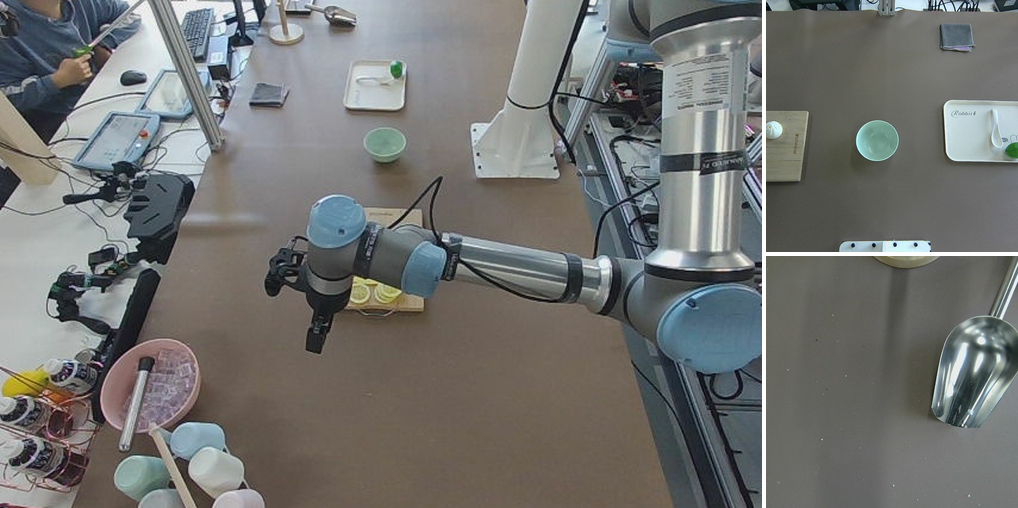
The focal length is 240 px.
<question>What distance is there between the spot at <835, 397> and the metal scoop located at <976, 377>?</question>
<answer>19.4 centimeters</answer>
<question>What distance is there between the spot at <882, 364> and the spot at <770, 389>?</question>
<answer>16.6 centimeters</answer>
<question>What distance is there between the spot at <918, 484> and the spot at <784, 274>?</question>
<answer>36.2 centimeters</answer>
